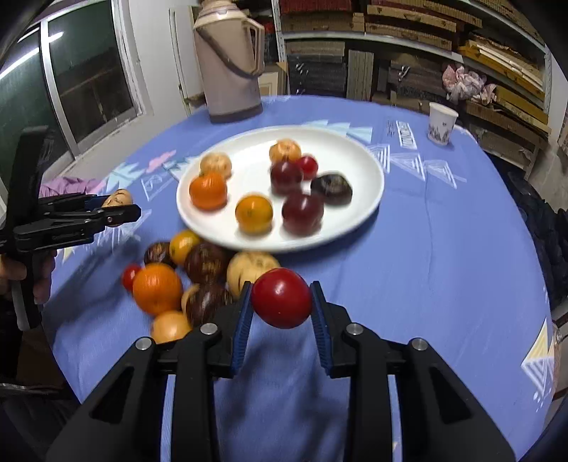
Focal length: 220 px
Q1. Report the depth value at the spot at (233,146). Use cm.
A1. Estimated at 33.0 centimeters.

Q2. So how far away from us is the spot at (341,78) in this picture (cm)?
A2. 108.6 centimeters from the camera.

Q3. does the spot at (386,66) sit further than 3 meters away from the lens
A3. no

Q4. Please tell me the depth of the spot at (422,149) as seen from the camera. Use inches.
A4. 13.4 inches, roughly.

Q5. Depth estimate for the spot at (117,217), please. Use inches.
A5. Depth: 6.5 inches.

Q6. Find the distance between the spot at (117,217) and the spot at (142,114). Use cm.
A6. The distance is about 147.6 centimeters.

